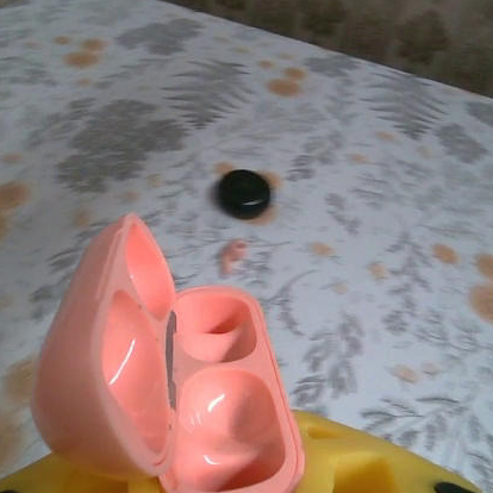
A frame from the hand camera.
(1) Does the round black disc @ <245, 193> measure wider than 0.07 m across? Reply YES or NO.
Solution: NO.
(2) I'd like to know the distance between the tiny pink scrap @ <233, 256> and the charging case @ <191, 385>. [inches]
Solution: My estimate is 11.1 in.
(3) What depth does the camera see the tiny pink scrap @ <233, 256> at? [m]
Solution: Close to 0.359 m.
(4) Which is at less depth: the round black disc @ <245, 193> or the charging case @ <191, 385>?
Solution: Pretty sure it's the charging case.
